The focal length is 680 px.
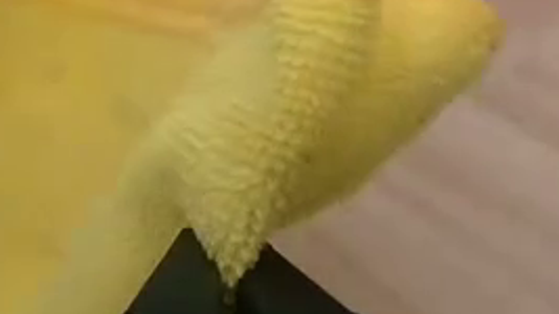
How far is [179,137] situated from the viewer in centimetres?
10.7

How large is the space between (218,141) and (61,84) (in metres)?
0.10

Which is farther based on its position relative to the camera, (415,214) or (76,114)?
(415,214)

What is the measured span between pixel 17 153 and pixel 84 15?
4.5 cm

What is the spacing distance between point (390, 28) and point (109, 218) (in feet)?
0.19

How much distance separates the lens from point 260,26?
104 millimetres

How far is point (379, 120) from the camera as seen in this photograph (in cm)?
10.6

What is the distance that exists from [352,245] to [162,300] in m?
0.24

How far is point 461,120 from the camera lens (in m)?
0.33

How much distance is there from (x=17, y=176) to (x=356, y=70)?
0.407 ft

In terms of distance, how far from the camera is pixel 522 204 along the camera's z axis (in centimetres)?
30.5

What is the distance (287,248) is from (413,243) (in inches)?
2.17

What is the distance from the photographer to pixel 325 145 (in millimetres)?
103

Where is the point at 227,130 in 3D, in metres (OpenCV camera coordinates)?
(-0.008, -0.004, 0.103)

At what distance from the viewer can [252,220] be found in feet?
0.32

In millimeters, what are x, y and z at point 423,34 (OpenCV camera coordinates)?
(21, -18, 104)

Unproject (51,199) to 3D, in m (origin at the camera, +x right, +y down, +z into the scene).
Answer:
(-0.065, 0.012, 0.187)

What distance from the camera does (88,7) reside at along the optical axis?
18.4 cm

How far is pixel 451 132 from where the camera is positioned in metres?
0.32
